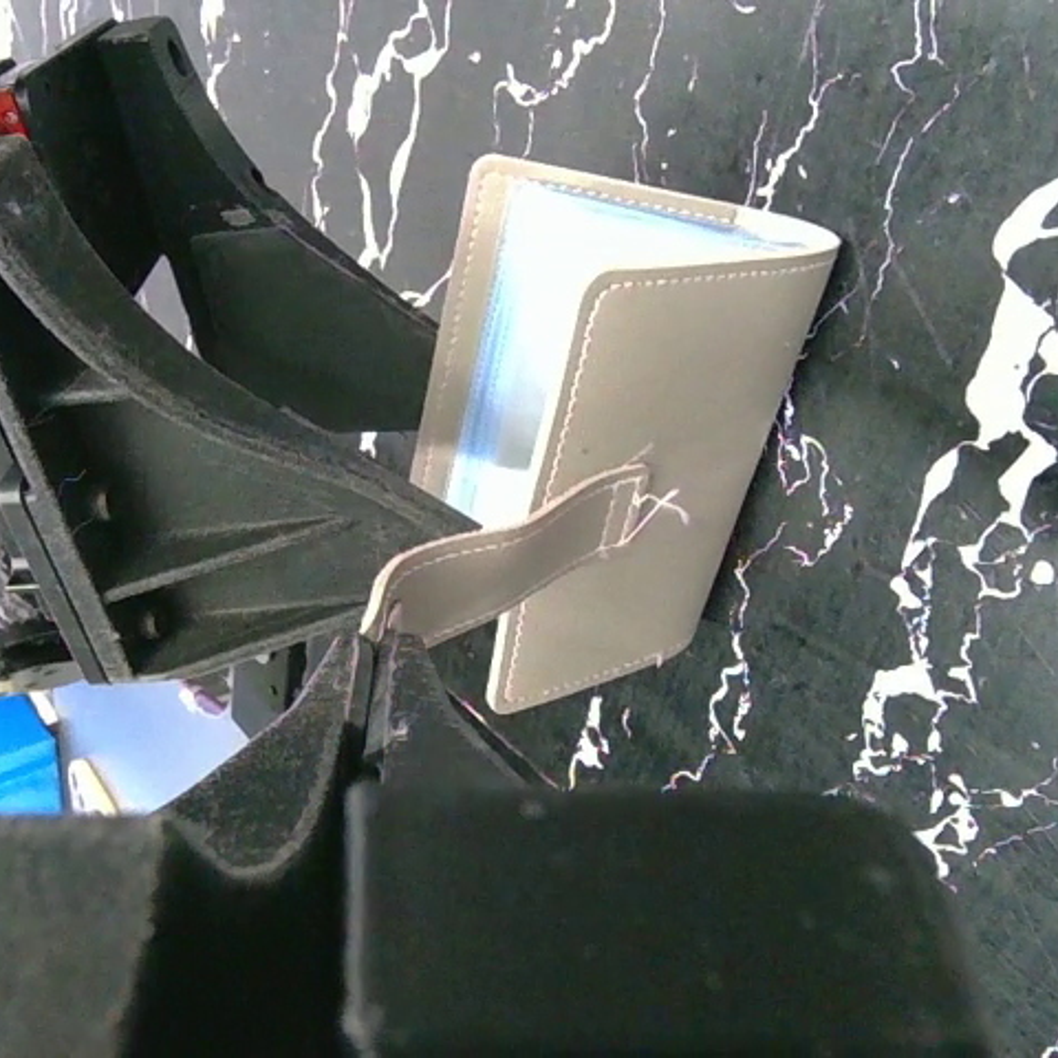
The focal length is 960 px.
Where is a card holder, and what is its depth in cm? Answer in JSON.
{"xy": [635, 292], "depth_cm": 17.5}
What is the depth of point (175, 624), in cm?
19.7
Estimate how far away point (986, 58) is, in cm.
17.5
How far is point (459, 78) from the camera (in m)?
0.279
